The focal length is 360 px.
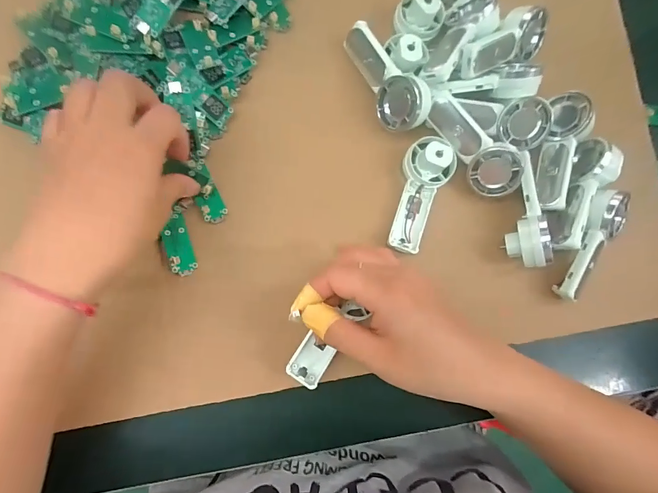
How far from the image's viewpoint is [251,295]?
286 mm

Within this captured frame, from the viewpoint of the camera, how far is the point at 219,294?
281 mm

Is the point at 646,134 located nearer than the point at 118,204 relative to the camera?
No

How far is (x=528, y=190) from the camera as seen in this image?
29.6cm

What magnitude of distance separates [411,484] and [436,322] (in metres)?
0.12

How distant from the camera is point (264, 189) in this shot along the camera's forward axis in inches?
11.66

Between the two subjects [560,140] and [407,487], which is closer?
[407,487]

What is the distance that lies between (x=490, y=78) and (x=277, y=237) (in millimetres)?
211

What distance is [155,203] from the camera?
0.22 metres

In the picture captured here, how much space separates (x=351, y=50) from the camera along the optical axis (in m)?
0.31

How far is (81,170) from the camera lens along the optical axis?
192 mm

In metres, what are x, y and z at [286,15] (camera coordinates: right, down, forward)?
(-0.035, -0.189, 0.309)

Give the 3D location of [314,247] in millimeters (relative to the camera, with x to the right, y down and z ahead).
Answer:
(-12, 2, 292)

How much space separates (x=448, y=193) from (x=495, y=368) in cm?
14.4

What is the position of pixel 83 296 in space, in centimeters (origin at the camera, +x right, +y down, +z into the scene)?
(-12.3, 2.6, 17.7)

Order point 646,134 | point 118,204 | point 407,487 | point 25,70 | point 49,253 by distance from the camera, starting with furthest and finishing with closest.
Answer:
point 646,134, point 25,70, point 407,487, point 118,204, point 49,253

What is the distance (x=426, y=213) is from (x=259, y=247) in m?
0.14

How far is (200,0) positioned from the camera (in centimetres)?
29.3

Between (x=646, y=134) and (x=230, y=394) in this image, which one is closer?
(x=230, y=394)

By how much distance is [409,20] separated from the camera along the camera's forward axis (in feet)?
1.03

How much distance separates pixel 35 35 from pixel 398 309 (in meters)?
0.33

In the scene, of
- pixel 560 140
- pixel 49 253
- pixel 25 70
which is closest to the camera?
pixel 49 253

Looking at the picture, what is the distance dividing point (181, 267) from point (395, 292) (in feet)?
0.52
